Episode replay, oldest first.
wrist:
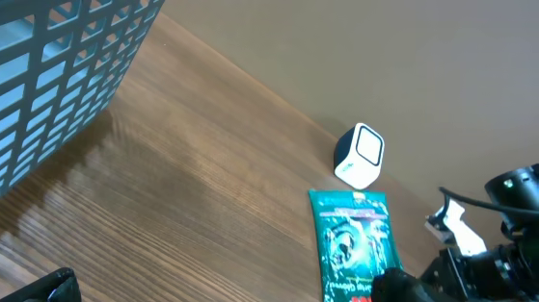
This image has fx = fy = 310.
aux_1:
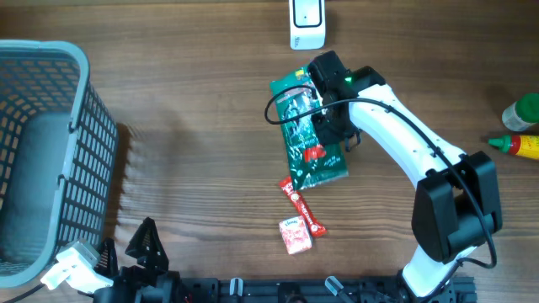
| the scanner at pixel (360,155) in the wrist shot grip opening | 12 centimetres |
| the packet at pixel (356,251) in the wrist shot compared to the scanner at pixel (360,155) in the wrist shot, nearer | The packet |
